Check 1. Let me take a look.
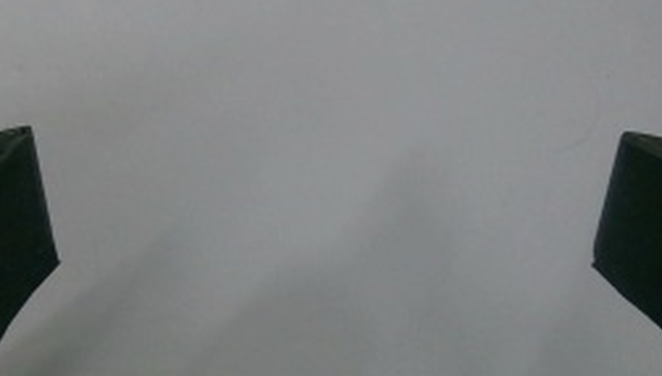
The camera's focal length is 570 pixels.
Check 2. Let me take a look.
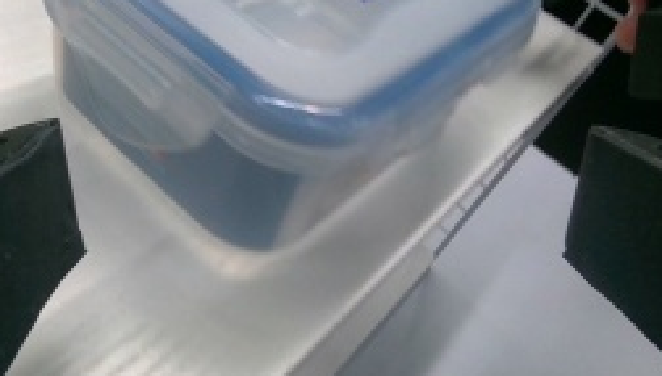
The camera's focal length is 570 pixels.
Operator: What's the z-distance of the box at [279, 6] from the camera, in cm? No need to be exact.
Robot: 13cm.
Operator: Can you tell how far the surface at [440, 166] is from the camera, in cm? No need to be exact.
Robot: 18cm.
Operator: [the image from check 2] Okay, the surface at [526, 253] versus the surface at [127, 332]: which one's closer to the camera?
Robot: The surface at [127, 332].
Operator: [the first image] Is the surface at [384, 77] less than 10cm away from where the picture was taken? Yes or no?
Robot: No.
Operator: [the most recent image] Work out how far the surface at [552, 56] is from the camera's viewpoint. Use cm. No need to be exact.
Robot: 26cm.
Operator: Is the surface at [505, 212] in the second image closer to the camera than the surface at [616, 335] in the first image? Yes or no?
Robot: No.
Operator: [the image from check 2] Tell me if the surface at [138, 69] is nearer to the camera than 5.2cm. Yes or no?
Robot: No.
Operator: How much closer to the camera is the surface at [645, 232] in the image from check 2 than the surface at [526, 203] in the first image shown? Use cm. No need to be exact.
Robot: 7cm.
